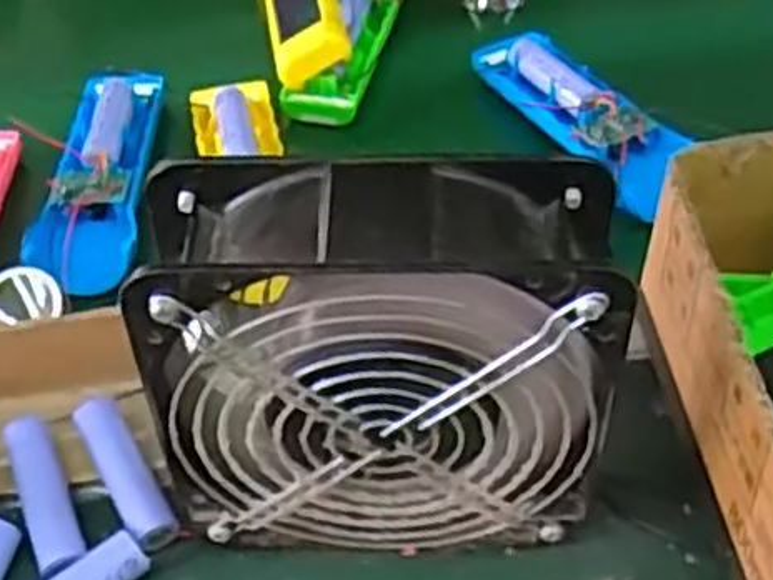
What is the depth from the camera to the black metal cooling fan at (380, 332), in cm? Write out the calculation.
Edges: (120, 303), (637, 303)
True size parallel to the image plane ≈ 17.6 cm
Size in pixels = 637 − 120 = 517 px
Focal length ≈ 1100 px
Depth = focal length × true size ÷ size in pixels = 1100 × 17.6 ÷ 517 = 37.4 cm
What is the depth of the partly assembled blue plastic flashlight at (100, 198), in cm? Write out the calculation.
Edges: (155, 73), (65, 293)
True size parallel to the image plane ≈ 12.0 cm
Size in pixels = √((155 − 65)² + (293 − 73)²) = 238 px
Depth = focal length × true size ÷ size in pixels = 1100 × 12.0 ÷ 238 = 55.5 cm
